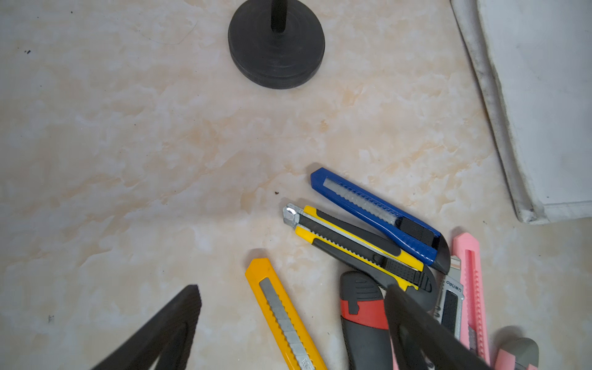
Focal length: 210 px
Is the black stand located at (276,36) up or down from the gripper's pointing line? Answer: Up.
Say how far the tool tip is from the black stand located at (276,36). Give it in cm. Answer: About 23.7 cm.
